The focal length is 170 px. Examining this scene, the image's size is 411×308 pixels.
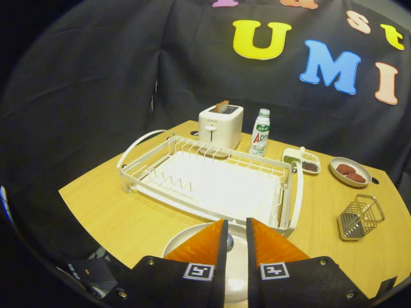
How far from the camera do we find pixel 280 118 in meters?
0.846

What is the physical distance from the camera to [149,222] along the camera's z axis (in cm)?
31.9

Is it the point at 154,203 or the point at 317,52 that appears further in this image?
the point at 317,52

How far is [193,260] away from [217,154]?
0.497 metres

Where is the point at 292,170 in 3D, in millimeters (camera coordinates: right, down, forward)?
(221, 48, 387)

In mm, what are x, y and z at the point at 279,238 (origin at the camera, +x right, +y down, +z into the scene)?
(49, 69, 96)

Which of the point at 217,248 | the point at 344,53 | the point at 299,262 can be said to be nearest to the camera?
the point at 299,262

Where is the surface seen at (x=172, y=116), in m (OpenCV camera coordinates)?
(-0.227, -0.285, 1.073)

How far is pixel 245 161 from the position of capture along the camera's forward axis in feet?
1.836

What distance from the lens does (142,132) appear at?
1.073 m

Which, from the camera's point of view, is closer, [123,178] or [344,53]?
[123,178]

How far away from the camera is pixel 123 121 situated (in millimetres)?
916

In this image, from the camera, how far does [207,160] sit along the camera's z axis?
559mm

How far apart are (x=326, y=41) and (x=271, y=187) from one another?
3.161 feet

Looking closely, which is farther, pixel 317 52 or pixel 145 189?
pixel 317 52

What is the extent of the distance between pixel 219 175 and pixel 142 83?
842 millimetres

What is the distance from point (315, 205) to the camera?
1.178 feet

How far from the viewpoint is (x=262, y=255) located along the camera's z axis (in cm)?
7.8

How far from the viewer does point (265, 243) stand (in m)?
0.092

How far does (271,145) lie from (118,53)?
1000 millimetres

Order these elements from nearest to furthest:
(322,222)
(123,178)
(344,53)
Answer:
1. (322,222)
2. (123,178)
3. (344,53)

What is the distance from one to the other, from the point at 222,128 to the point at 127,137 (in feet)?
2.365

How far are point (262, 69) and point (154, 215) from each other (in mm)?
900
